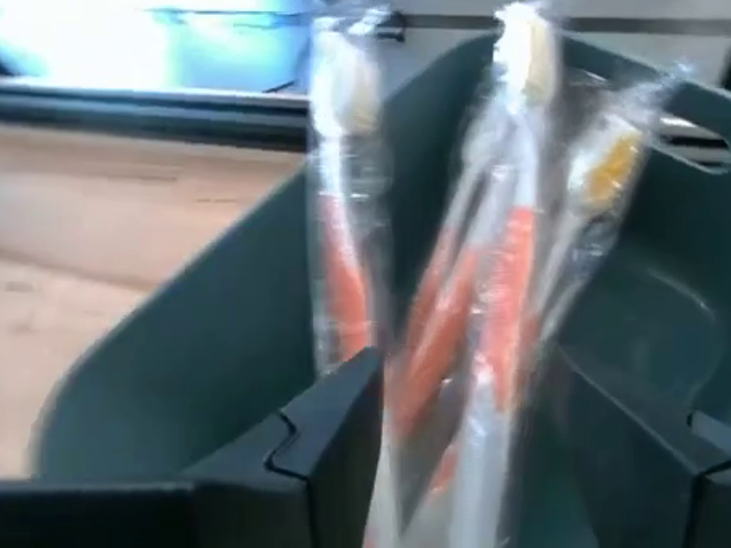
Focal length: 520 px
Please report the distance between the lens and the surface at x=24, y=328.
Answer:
277 mm
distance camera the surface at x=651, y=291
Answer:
186 mm
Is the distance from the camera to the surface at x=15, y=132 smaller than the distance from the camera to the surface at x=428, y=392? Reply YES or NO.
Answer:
NO
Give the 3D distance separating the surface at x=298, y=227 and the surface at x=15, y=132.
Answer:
300 mm
